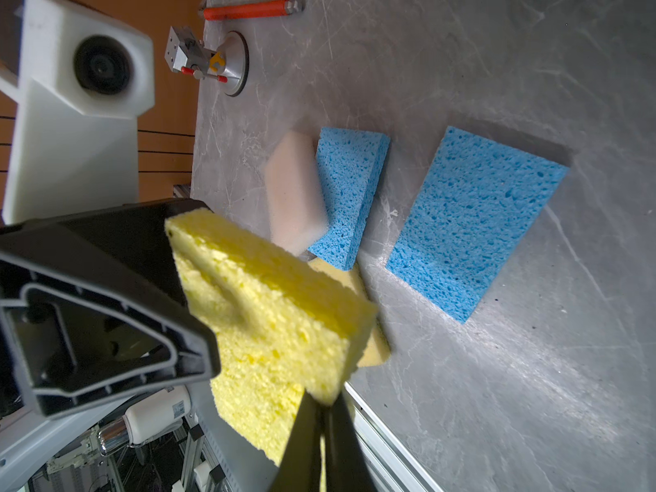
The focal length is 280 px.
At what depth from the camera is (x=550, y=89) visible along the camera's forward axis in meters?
0.174

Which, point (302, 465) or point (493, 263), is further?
point (493, 263)

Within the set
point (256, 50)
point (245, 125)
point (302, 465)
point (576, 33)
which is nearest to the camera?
point (302, 465)

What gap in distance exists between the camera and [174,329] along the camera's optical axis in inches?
3.26

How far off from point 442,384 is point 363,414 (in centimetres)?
11.8

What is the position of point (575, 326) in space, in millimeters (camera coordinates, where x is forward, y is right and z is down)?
(187, 163, 49)

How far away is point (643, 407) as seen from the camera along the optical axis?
6.83 inches

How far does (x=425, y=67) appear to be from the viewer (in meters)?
0.218

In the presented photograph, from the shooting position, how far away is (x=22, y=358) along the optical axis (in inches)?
3.70

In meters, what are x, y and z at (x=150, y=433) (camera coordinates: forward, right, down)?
(0.647, -0.416, 0.410)

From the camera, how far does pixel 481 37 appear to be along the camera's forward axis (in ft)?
0.628

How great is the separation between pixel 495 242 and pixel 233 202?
366 mm

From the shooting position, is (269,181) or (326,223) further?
(269,181)

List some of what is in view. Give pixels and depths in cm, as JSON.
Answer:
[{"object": "whitish-pink sponge", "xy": [293, 191], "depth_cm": 26.8}, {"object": "small fitting", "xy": [232, 64], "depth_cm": 35.9}, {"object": "yellow sponge", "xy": [271, 314], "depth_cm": 7.7}]

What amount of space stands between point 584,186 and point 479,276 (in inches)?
3.13

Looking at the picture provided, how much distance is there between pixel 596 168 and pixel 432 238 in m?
0.102

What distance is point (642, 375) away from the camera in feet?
0.561

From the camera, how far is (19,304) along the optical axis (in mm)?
89
